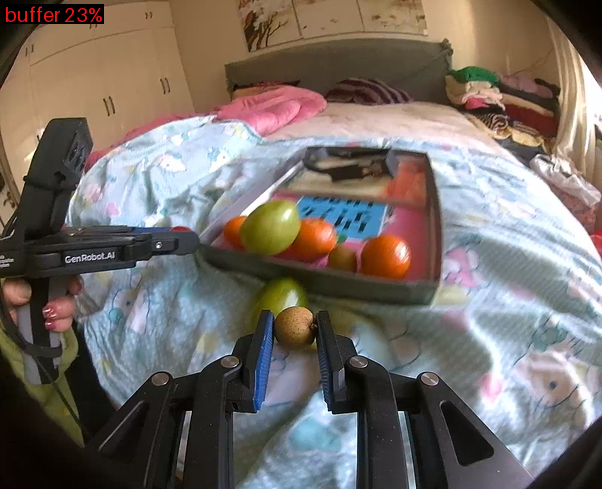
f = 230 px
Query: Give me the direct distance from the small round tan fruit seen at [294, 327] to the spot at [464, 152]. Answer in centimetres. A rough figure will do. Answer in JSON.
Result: {"estimate_cm": 55}
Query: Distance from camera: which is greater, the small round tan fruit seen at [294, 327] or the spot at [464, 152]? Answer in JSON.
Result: {"estimate": "spot at [464, 152]"}
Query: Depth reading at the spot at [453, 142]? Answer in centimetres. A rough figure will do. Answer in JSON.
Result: {"estimate_cm": 48}
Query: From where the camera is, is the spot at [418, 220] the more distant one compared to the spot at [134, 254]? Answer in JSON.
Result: {"estimate": true}
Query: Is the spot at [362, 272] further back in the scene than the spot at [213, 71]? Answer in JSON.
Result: {"estimate": false}
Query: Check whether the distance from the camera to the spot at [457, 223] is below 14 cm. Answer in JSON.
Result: {"estimate": false}
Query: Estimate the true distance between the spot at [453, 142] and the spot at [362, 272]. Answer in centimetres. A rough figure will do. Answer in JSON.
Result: {"estimate_cm": 59}
